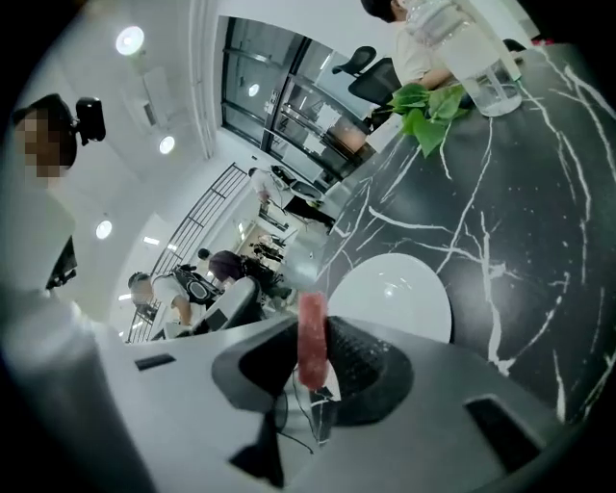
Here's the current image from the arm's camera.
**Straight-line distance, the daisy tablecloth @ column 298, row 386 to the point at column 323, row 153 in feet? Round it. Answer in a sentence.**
I can't find the daisy tablecloth in this picture.

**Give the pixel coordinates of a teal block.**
This photo doesn't show any teal block.

